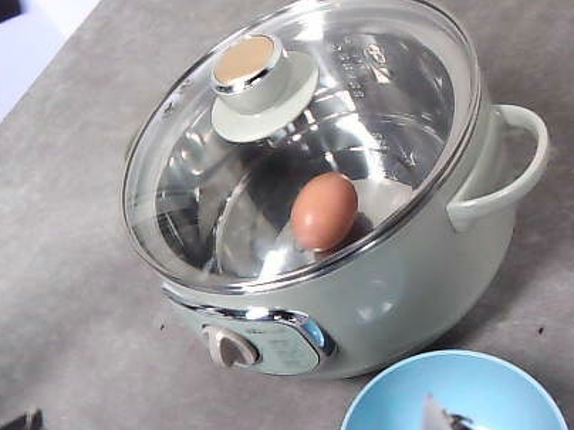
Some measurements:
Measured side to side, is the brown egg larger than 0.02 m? Yes.
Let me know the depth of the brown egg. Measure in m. I'd say 0.417 m.
